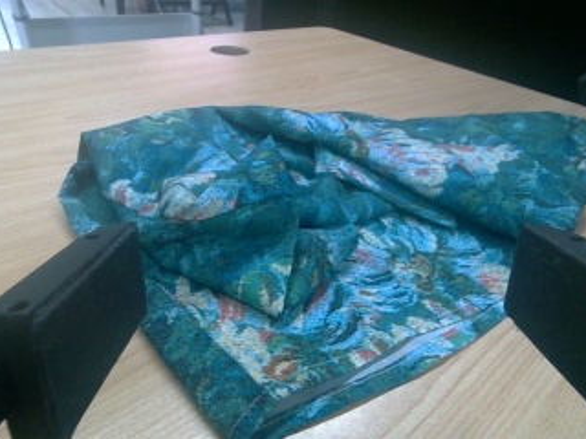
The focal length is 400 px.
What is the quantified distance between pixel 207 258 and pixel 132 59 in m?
0.352

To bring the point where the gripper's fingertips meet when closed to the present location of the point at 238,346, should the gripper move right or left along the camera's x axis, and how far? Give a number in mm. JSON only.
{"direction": "left", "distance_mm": 28}

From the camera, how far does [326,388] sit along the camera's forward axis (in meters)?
0.135

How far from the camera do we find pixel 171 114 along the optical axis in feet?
0.839

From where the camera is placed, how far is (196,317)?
0.154 metres

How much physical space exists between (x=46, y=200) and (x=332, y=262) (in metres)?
0.158

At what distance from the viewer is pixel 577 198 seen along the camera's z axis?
219 mm

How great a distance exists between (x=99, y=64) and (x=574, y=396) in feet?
1.511

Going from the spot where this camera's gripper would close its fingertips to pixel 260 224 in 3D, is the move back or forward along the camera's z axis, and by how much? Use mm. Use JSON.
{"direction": "forward", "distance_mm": 55}

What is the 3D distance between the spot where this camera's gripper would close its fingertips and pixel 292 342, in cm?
5.4

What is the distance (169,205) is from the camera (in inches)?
6.43

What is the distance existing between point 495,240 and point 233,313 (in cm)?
14.9

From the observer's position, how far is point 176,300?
159 mm

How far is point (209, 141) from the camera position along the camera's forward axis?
23.3 cm

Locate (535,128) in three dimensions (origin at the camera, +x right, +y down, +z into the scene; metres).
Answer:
(0.174, -0.065, 0.284)

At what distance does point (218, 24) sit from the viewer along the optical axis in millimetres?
1841

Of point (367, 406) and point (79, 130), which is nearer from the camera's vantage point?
point (367, 406)

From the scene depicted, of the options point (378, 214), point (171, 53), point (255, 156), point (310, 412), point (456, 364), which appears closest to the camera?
point (310, 412)

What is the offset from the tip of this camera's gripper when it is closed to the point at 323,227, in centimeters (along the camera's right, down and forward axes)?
(0.6, -0.3, 8.5)

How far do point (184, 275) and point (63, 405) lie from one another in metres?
0.109

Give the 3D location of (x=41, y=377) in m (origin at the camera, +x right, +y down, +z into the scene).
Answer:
(-0.038, 0.024, 0.059)

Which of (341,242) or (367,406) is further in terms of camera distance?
(341,242)

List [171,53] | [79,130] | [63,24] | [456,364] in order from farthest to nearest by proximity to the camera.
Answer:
1. [63,24]
2. [171,53]
3. [79,130]
4. [456,364]

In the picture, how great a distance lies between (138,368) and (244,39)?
0.517m

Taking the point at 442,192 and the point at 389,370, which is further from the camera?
the point at 442,192

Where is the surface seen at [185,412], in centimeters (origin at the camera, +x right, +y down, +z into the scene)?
(-3.4, 6.2, 12.7)

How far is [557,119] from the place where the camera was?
0.989 ft
